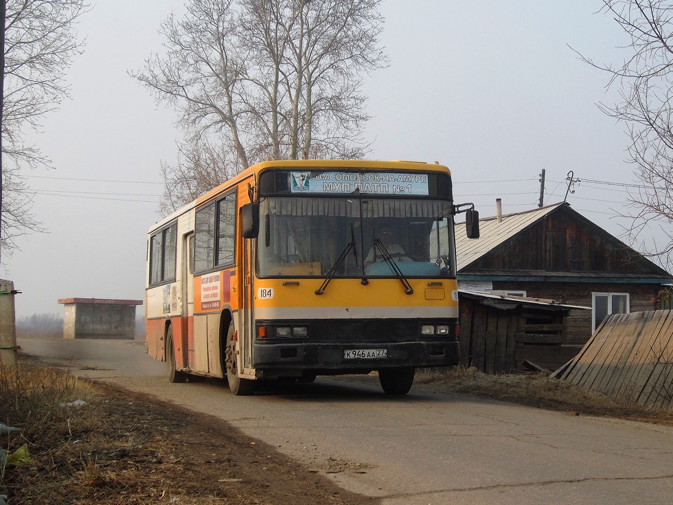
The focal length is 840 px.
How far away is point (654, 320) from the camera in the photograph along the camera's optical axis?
12753mm

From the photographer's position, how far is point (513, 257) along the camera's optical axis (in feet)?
103

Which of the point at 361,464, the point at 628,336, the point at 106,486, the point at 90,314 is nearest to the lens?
the point at 106,486

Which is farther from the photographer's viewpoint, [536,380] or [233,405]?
[536,380]

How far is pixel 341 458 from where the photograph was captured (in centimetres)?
708

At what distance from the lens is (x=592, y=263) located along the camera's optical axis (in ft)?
109

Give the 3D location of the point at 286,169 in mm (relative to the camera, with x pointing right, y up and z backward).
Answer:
(-663, 1107, -11209)

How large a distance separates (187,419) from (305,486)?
3.59 m

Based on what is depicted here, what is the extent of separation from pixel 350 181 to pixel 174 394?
4407 mm

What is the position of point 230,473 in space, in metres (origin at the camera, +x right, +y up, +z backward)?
(-0.80, -1.67, -6.34)

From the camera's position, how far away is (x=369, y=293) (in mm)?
11006

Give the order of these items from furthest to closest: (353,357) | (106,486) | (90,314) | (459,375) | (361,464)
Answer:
(90,314)
(459,375)
(353,357)
(361,464)
(106,486)

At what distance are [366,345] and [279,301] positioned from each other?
127 cm

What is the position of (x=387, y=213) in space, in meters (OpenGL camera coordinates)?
(0.69, 0.53, -11.29)

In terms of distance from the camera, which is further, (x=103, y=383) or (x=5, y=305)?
(x=103, y=383)

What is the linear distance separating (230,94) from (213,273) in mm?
25370

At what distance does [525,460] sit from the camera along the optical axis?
6.96 meters

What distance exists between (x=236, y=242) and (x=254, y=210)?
107cm

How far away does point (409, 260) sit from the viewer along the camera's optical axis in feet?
36.9

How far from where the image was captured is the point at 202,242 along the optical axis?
1400 centimetres

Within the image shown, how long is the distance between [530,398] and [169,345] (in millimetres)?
7176

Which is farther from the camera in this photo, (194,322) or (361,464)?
(194,322)

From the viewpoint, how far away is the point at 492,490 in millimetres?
5837
